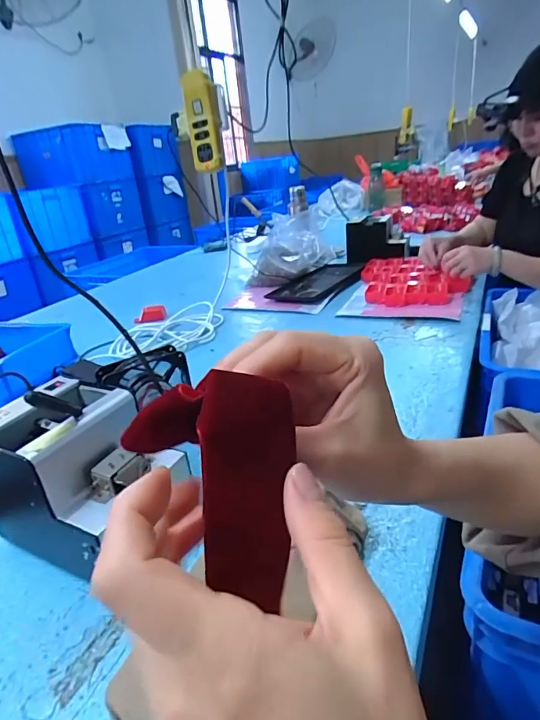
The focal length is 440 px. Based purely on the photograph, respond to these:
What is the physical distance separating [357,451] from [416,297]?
896mm

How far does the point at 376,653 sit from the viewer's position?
0.125 metres

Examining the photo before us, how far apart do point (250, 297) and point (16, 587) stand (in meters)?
0.906

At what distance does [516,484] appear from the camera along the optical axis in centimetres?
26.1

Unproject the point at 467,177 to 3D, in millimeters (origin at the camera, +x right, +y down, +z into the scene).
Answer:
(1037, -959, 2316)

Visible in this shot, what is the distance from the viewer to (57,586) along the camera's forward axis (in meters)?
0.428

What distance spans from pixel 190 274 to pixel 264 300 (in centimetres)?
77.5

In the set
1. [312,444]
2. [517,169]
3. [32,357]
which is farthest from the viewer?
[517,169]

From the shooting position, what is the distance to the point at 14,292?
219.8cm

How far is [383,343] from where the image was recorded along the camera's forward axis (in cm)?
85.2

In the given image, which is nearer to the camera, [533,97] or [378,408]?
[378,408]

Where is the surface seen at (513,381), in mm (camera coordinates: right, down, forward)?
(396, 35, 717)

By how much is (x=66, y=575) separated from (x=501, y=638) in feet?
1.325

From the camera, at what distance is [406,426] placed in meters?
0.612

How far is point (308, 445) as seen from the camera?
18.4 centimetres

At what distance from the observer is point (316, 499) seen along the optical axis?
0.154m

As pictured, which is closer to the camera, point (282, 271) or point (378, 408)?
point (378, 408)

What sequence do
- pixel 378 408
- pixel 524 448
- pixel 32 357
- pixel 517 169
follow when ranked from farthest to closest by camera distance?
pixel 517 169, pixel 32 357, pixel 524 448, pixel 378 408

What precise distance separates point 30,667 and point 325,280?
112.4cm

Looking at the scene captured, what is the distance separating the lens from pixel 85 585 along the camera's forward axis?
1.392 feet

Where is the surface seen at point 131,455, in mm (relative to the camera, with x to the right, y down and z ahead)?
(-137, 95, 436)

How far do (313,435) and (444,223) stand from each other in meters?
1.779
